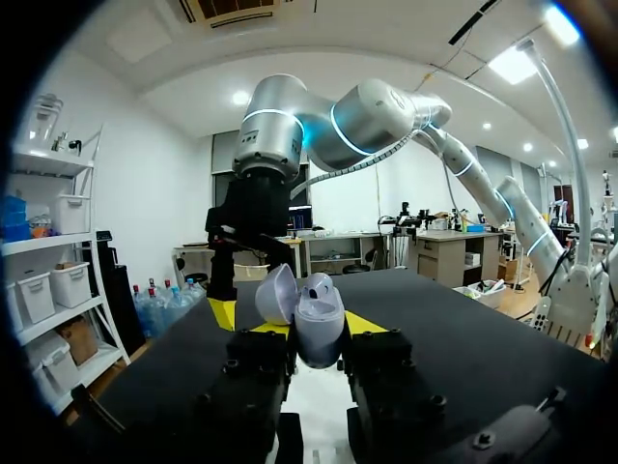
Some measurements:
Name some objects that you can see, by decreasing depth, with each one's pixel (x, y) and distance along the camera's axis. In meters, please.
- computer monitor: [300, 217], 2.736 m
- grey desk cabinet: [438, 256], 1.570 m
- clear plastic water bottle: [196, 292], 1.549 m
- clear plastic water bottle: [166, 293], 1.376 m
- clear plastic water bottle: [180, 304], 1.305 m
- clear plastic water bottle: [154, 306], 1.205 m

